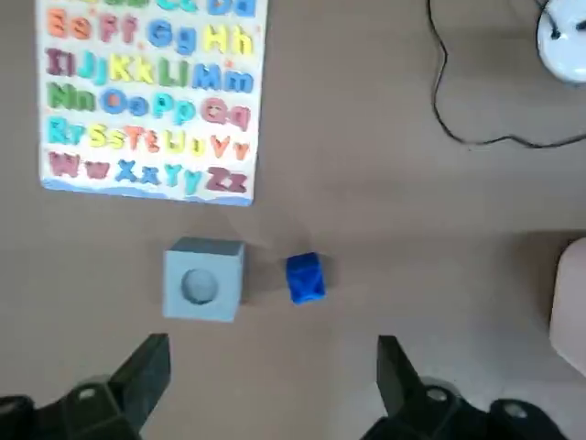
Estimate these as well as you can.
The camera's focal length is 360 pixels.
Question: how wide would u say the blue toy at 306,279 is
[A] 0.049 m [B] 0.101 m
Answer: [A] 0.049 m

Question: Along the viewing direction, how far away is the blue toy at 306,279?
[A] 1.059 m [B] 0.466 m [C] 0.702 m
Answer: [B] 0.466 m

